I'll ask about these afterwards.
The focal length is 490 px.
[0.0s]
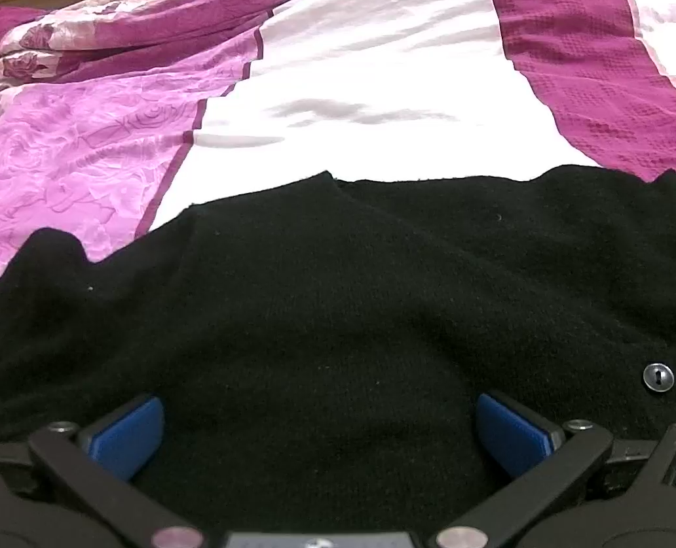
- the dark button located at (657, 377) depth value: 140 mm
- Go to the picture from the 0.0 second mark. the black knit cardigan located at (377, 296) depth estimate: 177 mm
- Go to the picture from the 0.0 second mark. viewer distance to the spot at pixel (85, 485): 69 mm
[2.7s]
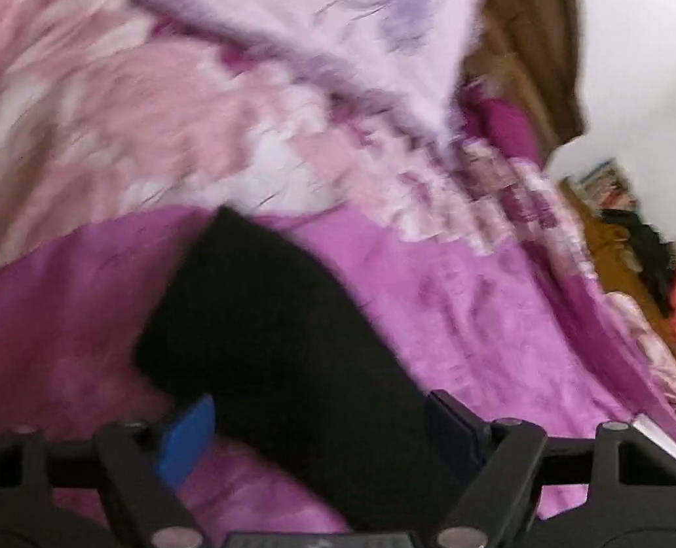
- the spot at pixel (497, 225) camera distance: 889 mm
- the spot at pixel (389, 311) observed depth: 354 mm
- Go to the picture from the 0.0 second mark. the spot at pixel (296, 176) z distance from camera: 311 mm
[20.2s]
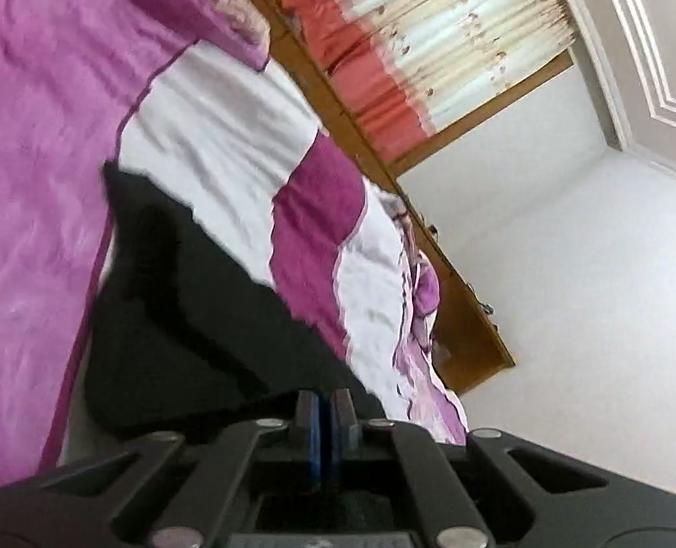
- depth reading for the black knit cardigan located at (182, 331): 340 mm
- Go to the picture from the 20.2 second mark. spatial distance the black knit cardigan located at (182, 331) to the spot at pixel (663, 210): 3324 mm
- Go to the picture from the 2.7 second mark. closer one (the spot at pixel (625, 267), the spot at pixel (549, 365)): The spot at pixel (549, 365)
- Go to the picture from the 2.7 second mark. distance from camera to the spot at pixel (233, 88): 324 mm
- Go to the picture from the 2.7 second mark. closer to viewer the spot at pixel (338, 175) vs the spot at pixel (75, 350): The spot at pixel (75, 350)
